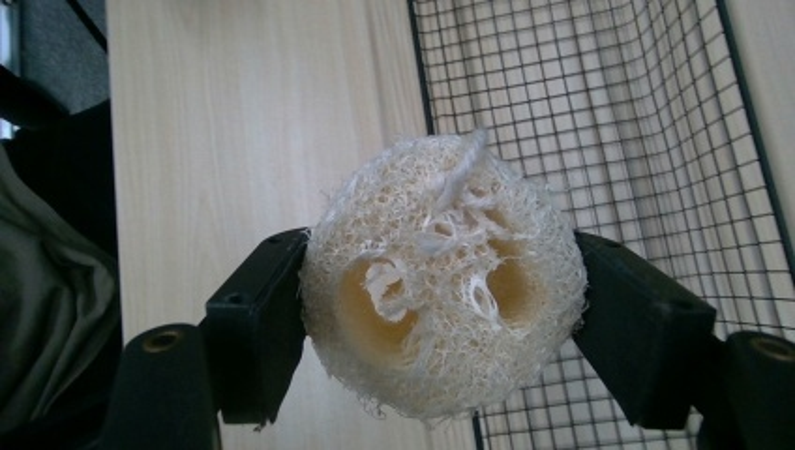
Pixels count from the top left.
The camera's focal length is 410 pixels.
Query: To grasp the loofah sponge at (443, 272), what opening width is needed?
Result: 4.9 centimeters
